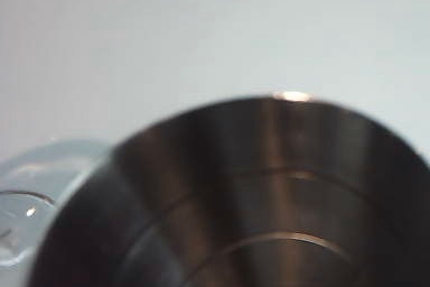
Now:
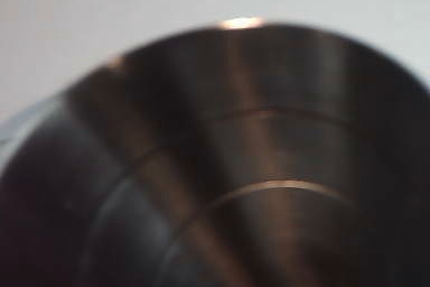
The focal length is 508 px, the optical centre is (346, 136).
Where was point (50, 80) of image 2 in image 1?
[28, 131]
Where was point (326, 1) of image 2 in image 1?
[299, 56]
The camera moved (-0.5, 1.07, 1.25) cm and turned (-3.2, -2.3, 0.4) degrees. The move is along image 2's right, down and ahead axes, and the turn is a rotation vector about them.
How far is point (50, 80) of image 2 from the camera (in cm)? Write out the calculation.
In image 1: (28, 131)
Lens distortion: small
With the camera's turn undone = (28, 131) rotated by (3.2, 2.3, -0.4) degrees = (55, 105)
Shift in y = 105 - 80 = 25 px
Pixels from centre = 105 - 136 = -31 px
Depth = (focal length * move down - pixels from centre * move ahead) / shift = (508 * 1.07 - (-31) * 1.25) / 25 = (543.56 - (-38.75)) / 25 = 582.31 / 25 = 23.3 cm
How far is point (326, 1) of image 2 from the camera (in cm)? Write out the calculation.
In image 1: (299, 56)
Lens distortion: small
With the camera's turn undone = (299, 56) rotated by (3.2, 2.3, -0.4) degrees = (318, 27)
Shift in y = 27 - 1 = 26 px
Pixels from centre = 27 - 136 = -109 px
Depth = (focal length * move down - pixels from centre * move ahead) / shift = (508 * 1.07 - (-109) * 1.25) / 26 = (543.56 - (-136.25)) / 26 = 679.81 / 26 = 26.1 cm
